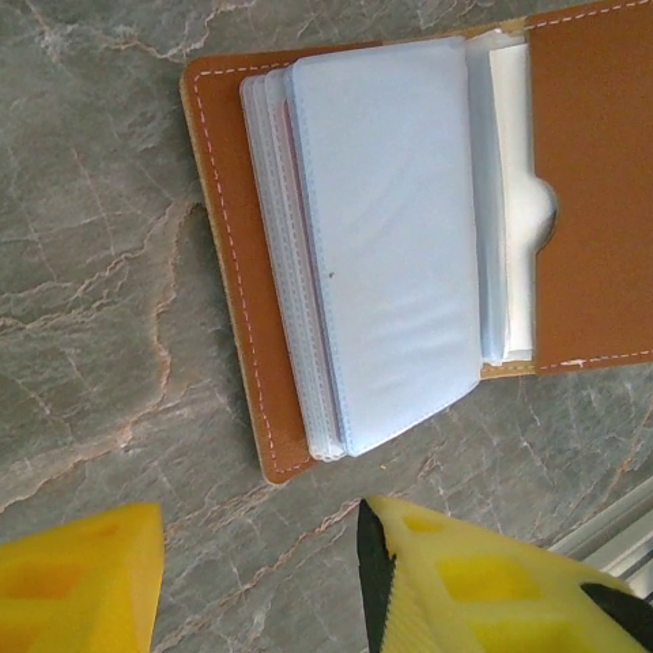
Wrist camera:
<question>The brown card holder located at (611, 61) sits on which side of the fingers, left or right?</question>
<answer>right</answer>
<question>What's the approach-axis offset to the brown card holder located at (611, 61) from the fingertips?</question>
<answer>8.9 cm</answer>
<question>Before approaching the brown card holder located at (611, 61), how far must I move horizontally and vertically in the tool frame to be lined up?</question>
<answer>9.2 cm right; 7.4 cm up</answer>
